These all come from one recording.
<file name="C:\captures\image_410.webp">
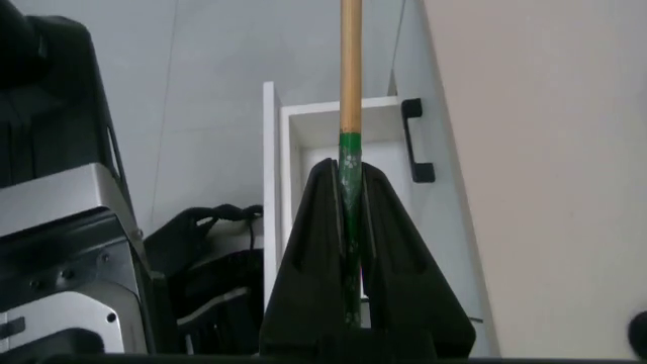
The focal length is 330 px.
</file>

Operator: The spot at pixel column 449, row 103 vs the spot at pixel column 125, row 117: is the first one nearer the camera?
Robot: yes
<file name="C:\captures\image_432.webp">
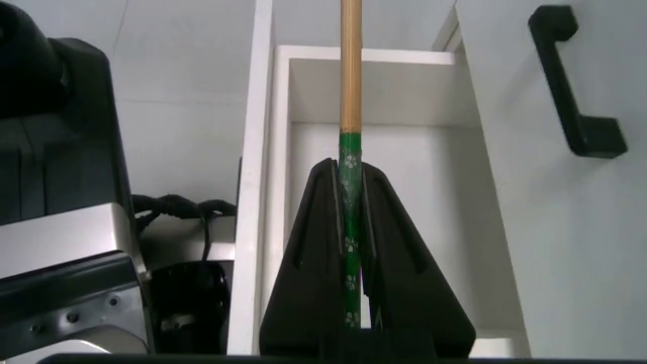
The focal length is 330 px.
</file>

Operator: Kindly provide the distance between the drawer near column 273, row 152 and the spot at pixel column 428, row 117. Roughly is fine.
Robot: 25 cm
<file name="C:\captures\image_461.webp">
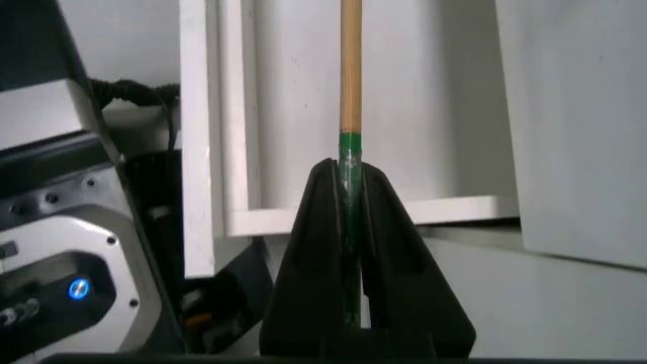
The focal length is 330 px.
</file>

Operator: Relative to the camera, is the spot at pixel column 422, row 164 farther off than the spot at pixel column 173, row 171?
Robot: no
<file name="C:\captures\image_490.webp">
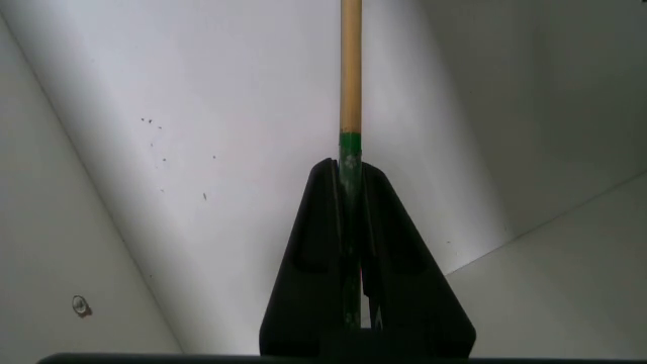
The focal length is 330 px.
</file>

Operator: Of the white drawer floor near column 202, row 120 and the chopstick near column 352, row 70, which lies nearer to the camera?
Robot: the chopstick
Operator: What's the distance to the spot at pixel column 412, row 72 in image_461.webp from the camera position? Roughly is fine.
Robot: 40 cm
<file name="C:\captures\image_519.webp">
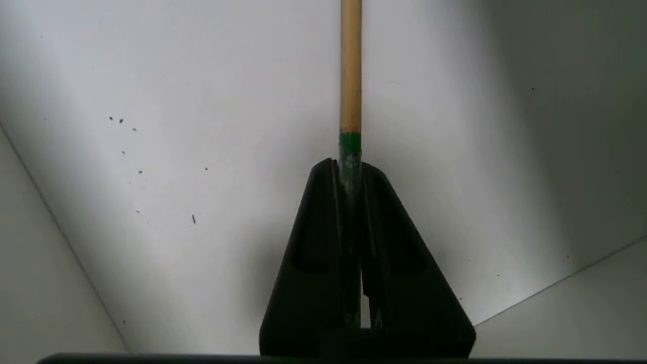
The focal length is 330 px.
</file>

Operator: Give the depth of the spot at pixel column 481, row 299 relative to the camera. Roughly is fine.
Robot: 18 cm
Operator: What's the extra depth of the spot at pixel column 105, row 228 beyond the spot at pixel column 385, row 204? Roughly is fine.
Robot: 6 cm
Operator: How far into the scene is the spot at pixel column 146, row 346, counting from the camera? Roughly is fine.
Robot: 16 cm
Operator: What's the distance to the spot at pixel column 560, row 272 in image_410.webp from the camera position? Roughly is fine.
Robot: 17 cm
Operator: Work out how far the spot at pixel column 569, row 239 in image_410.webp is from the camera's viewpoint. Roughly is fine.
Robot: 18 cm
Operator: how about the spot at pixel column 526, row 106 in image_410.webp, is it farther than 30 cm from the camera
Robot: no
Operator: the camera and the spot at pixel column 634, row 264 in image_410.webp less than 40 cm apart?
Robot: yes
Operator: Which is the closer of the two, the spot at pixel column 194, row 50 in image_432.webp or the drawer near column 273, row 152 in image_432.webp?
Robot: the drawer near column 273, row 152 in image_432.webp
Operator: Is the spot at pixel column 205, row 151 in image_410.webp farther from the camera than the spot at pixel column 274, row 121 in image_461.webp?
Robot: yes
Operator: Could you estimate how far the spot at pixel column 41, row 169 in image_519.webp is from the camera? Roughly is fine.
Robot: 15 cm
